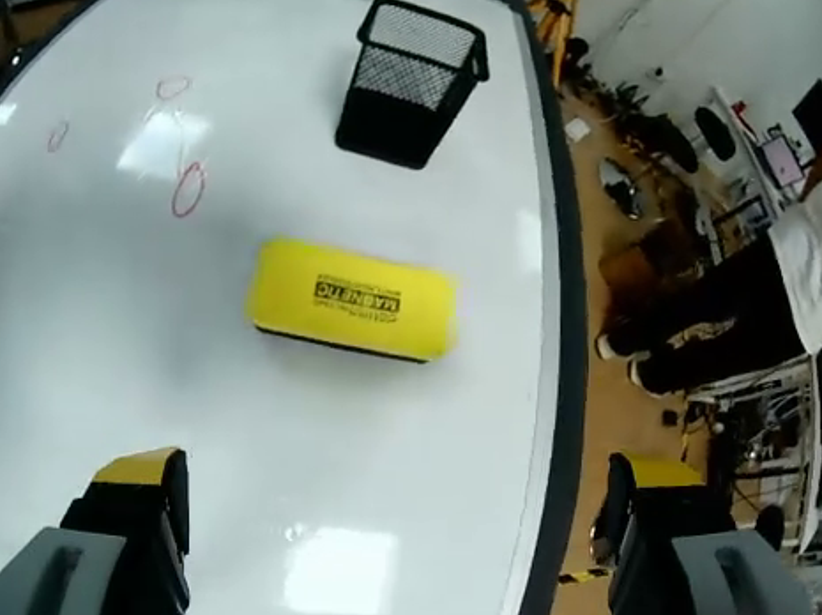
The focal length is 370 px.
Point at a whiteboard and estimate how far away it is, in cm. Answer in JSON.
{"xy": [144, 357], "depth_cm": 17.2}
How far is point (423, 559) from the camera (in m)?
0.181
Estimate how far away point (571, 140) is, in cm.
170.6
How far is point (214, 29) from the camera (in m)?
0.268
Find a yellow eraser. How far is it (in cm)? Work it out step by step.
Position in the image: (315, 292)
Edges: (255, 280), (454, 321)
Span in the image = √((454 − 255)² + (321 − 280)²) = 203 px
True span ≈ 10.9 cm
Depth = focal length × true span ÷ span in the image = 370 × 10.9 ÷ 203 = 19.9 cm
